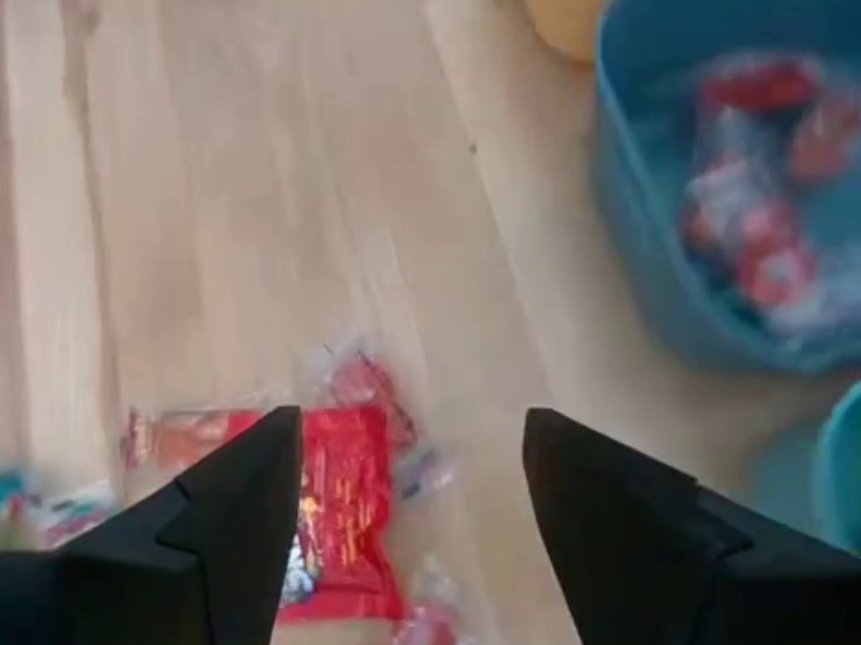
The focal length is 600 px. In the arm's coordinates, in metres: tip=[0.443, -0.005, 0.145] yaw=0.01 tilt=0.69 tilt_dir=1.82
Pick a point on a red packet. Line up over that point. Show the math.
Red packet: pixel (340, 514)
Spot straight below the gripper: (451, 472)
Gap right in the image ~ -0.042 m
Gap up in the image ~ -0.018 m
Image right, in the arm's axes = (cos(yaw), sin(yaw)) = (cos(0.01), sin(0.01)) = (1.000, 0.010)
Image up, in the arm's axes = (-sin(yaw), cos(yaw)) = (-0.010, 1.000)
Move = gap right * image right + gap up * image up = -0.042 * (1.000, 0.010) + (-0.018) * (-0.010, 1.000) = (-0.042, -0.018) m
Goal = tip + move = (0.443, -0.005) + (-0.042, -0.018) = (0.401, -0.023) m
Distance to move = sqrt((-0.042)**2 + (-0.018)**2) = 0.046 m
Lined up before the move (within 0.02 m)? 0.046 >= 0.02, so no
